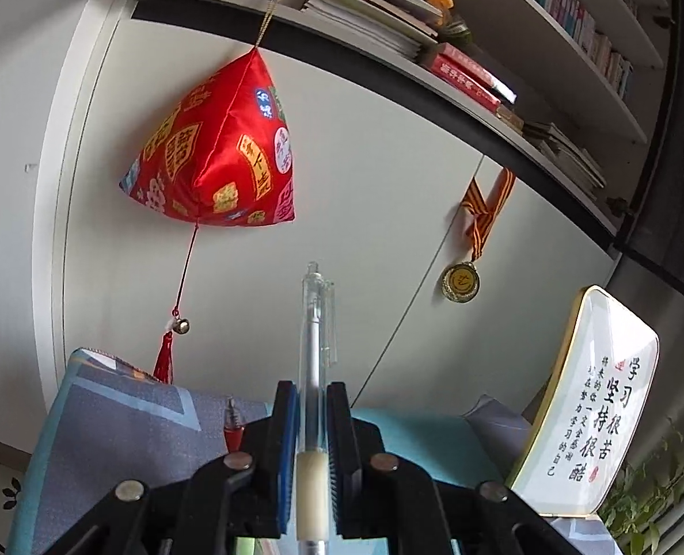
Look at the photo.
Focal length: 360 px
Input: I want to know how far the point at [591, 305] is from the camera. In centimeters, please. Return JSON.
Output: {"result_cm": 28.6}
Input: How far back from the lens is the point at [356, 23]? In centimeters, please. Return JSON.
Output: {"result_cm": 40.3}
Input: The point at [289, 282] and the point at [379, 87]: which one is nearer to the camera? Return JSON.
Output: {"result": "point at [379, 87]"}
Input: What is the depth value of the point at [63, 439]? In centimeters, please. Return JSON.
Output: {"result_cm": 16.1}
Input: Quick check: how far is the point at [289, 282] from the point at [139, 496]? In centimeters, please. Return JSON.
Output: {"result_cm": 42.8}
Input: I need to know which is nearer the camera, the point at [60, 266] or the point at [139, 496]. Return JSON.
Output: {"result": "point at [139, 496]"}
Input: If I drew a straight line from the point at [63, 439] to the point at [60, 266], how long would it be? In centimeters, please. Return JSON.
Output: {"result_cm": 32.0}
